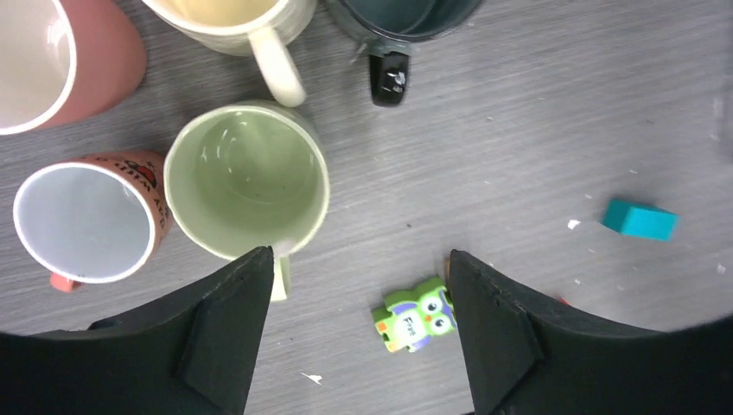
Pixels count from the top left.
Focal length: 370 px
measured depth of pixel <544, 102> (m) = 0.297
sensor-to-pixel <468, 193> distance (m) = 0.314
far object pixel <75, 181> vs pixel <160, 89> = pixel <160, 89>
